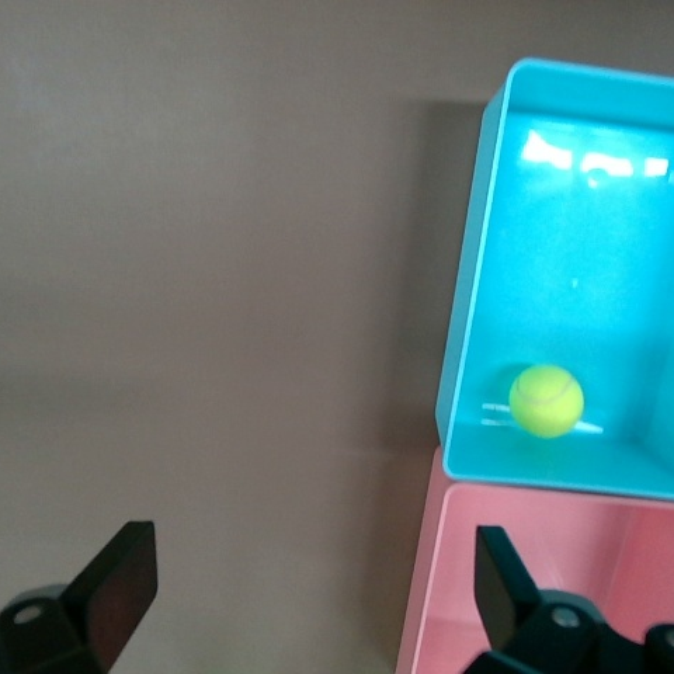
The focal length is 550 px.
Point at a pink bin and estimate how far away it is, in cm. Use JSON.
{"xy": [628, 553], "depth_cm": 56.7}
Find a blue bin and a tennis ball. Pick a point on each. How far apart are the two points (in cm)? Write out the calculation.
Blue bin: pixel (631, 230), depth ≈ 50.2 cm
Tennis ball: pixel (546, 393), depth ≈ 48.0 cm
Difference in the image plane ≈ 17.2 cm
Depth difference = 50.2 - 48.0 = 2.2 cm
Total distance = √(difference in the image plane² + depth difference²) = √(17.2² + 2.2²) = 17.3 cm
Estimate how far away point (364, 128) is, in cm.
47.3
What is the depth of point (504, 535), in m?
0.14
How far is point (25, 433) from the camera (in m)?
0.53
